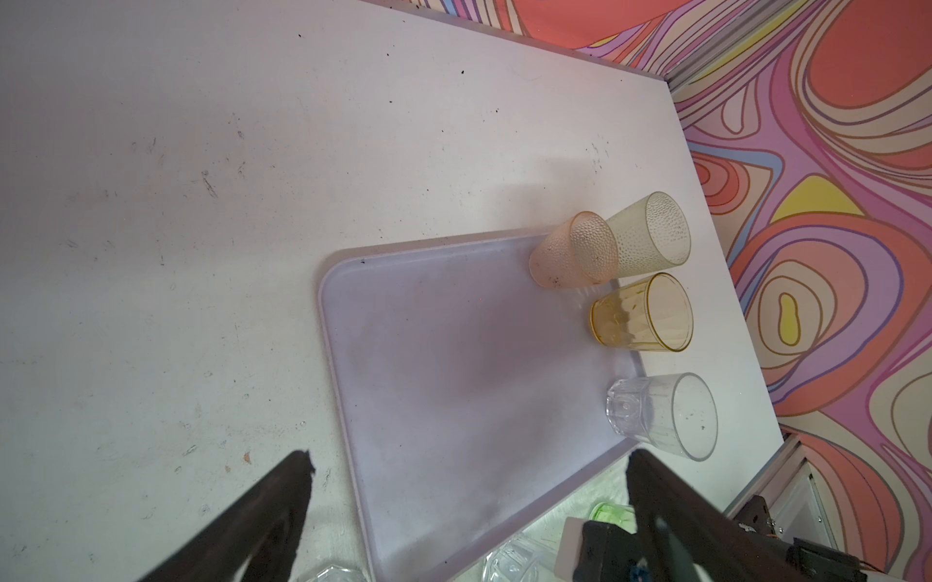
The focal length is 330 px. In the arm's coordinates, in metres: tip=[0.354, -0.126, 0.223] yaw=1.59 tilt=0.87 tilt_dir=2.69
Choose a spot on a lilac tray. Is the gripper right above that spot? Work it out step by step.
Lilac tray: pixel (474, 372)
Spot straight below the gripper: (347, 419)
Gap right in the picture ~ 0.120 m
Gap up in the picture ~ 0.037 m
Picture right, in the arm's axes = (cos(yaw), sin(yaw)) = (cos(1.59), sin(1.59)) = (-0.019, 1.000)
Picture up, in the arm's axes = (-sin(yaw), cos(yaw)) = (-1.000, -0.019)
Move = gap right * picture right + gap up * picture up = 0.120 * (-0.019, 1.000) + 0.037 * (-1.000, -0.019) = (-0.039, 0.119) m
Target = tip + move = (0.354, -0.126) + (-0.039, 0.119) = (0.315, -0.007) m
Distance to move = sqrt((-0.039)**2 + 0.119**2) = 0.125 m
Lined up (within 0.02 m)? 0.125 >= 0.02, so no
